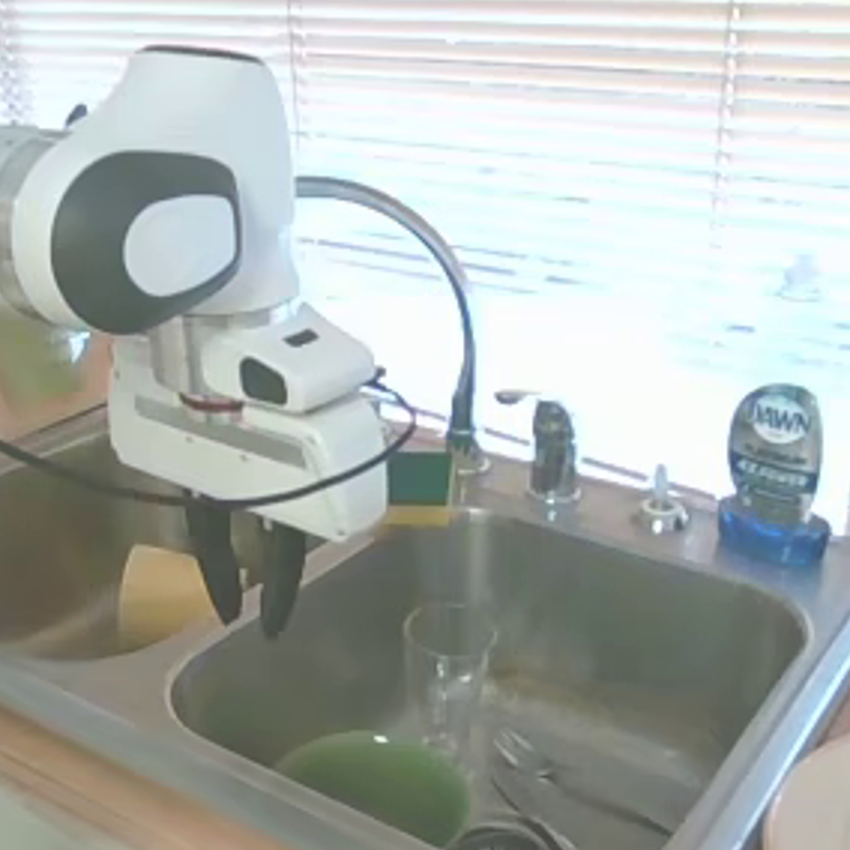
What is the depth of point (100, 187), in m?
0.522
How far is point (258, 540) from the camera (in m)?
0.704
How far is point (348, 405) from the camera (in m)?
0.642
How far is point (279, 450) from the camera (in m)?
0.655
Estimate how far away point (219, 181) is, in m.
0.567
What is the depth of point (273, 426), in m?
0.632
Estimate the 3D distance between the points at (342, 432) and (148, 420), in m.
0.154
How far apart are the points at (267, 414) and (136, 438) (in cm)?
14.0
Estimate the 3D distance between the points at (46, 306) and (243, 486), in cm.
17.5
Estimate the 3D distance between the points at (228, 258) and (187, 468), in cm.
17.2
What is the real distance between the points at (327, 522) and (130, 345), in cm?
18.6
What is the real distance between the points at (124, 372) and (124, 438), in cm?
4.7
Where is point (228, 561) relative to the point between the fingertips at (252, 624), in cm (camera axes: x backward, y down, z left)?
0.4, -4.1, 1.5
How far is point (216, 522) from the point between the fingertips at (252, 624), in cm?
7.2
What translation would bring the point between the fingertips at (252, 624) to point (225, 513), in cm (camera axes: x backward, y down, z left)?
1.8, -7.2, 1.4
